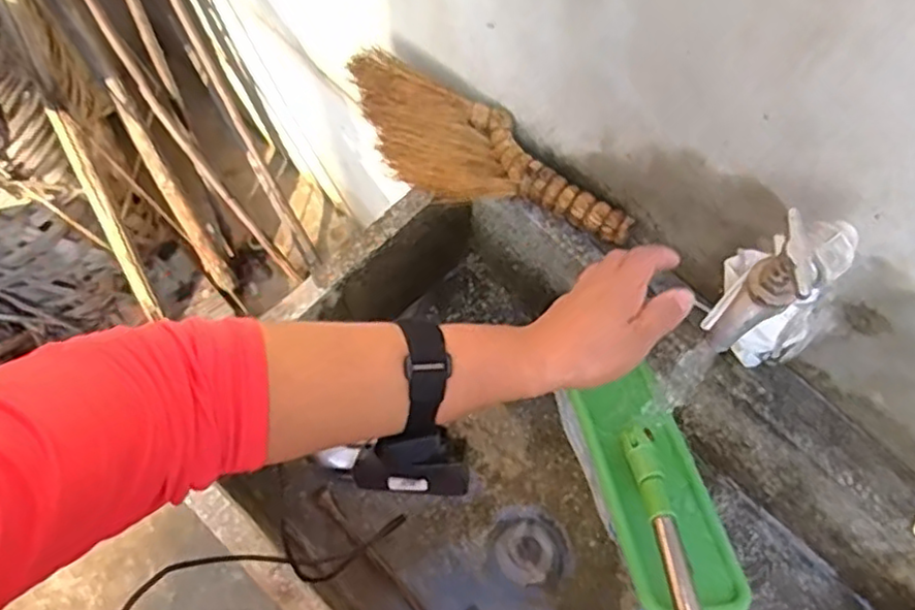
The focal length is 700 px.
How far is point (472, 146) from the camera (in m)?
0.75
